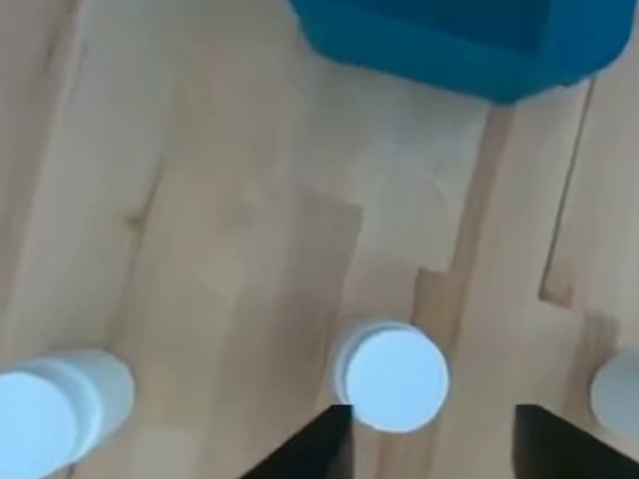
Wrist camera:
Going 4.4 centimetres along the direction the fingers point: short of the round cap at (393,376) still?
yes

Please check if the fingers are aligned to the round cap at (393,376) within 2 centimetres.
no

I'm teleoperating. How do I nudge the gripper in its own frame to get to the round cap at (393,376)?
left by 0.9 centimetres, down by 3.3 centimetres, forward by 9.7 centimetres

